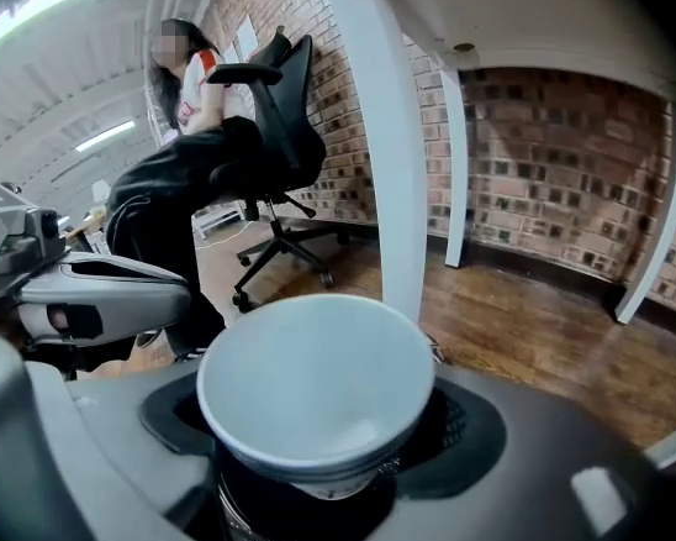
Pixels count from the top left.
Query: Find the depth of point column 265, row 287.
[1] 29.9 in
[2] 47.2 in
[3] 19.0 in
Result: 1
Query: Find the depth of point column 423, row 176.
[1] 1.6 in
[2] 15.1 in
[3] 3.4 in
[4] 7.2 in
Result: 4
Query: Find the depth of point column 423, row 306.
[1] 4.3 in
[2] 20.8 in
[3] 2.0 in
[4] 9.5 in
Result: 2
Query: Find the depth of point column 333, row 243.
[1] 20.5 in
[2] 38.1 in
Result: 2
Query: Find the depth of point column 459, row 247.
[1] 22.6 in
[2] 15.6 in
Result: 1
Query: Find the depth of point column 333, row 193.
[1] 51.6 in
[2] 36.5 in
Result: 2
